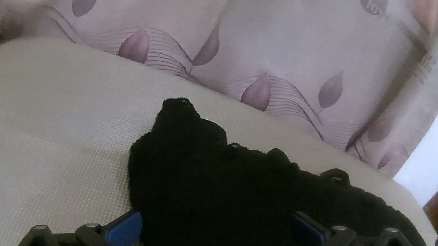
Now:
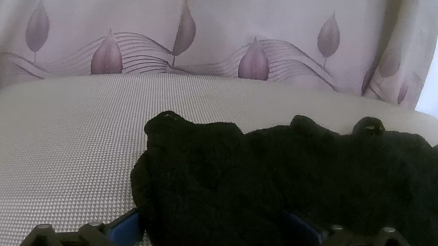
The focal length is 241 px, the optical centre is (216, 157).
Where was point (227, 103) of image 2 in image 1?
[222, 119]
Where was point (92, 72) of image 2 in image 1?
[119, 53]
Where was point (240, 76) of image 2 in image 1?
[242, 100]
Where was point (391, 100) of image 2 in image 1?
[371, 163]
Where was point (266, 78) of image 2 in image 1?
[263, 109]
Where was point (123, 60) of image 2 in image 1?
[149, 53]
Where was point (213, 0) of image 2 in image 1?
[241, 28]
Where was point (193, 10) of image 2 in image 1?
[221, 31]
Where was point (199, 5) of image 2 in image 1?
[228, 29]
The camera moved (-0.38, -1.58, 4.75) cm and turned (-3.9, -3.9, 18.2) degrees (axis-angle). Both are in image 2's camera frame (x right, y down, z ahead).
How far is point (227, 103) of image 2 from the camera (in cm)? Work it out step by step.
Match in image 1: (222, 119)
Lens distortion: small
With the camera's turn undone = (222, 119) rotated by (3.9, 3.9, -18.2) degrees = (223, 100)
Disparity in x = 223 - 227 = -4 px, too small to triangulate
Estimated depth ≈ 32.8 cm
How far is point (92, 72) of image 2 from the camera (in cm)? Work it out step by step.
Match in image 1: (119, 53)
Lens distortion: too large to triangulate
Estimated depth ≈ 35.7 cm
